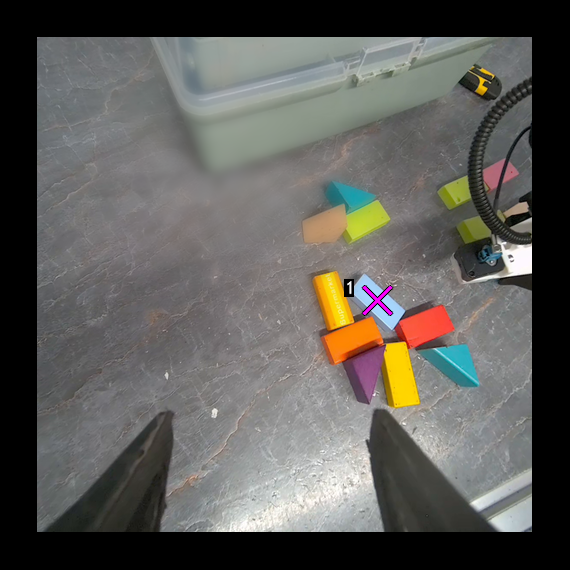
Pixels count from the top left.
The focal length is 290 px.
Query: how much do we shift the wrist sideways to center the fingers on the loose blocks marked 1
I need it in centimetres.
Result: right: 12.1
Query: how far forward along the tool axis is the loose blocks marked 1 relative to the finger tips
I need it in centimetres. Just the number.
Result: 21.0
